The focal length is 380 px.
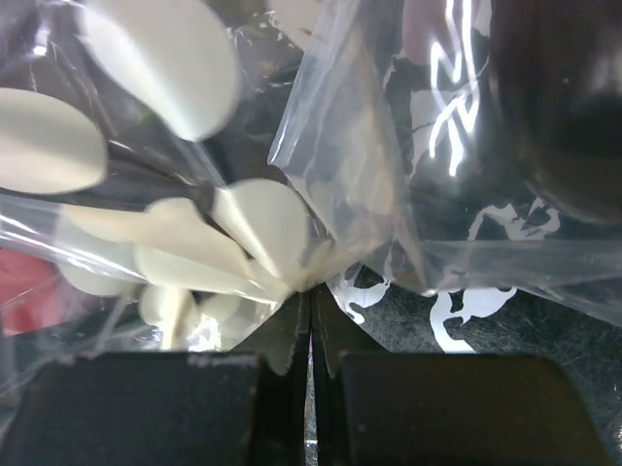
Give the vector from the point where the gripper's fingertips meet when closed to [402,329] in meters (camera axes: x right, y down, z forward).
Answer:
(0.036, 0.017, 0.000)

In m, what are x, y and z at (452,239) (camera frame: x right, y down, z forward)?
(0.045, 0.001, 0.125)

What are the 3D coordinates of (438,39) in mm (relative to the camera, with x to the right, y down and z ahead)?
(34, -55, 105)

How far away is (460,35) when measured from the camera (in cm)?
10.2

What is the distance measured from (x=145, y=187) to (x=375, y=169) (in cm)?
7.6

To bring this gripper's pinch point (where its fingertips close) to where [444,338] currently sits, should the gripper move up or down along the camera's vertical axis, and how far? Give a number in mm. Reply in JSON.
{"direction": "down", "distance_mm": 18}

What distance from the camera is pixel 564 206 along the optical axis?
0.104 m

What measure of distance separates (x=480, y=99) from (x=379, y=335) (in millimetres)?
96

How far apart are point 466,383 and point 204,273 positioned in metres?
0.101

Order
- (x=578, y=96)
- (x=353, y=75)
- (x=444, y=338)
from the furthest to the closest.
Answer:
(x=444, y=338)
(x=353, y=75)
(x=578, y=96)

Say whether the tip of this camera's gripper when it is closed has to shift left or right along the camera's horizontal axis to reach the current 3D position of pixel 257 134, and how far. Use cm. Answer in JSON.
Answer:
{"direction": "left", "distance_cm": 1.9}

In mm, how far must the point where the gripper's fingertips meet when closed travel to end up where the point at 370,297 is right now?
25

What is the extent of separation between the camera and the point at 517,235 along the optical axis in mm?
114

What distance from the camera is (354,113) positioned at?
4.81 inches

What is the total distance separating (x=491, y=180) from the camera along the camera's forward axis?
0.369ft

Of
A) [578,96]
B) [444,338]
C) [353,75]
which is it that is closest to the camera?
[578,96]

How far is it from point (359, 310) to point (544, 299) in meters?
0.067

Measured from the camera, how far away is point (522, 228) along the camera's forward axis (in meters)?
0.113

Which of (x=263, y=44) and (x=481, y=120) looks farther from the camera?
(x=263, y=44)

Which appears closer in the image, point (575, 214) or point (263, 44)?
point (575, 214)

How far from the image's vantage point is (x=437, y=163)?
0.389 ft

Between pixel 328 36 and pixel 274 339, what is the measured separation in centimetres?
9.3

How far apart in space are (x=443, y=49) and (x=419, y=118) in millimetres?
20

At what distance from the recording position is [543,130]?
0.329 feet

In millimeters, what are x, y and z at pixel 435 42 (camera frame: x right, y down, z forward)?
(34, -55, 105)

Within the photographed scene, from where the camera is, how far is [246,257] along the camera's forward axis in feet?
0.402

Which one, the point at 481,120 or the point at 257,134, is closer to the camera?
the point at 481,120
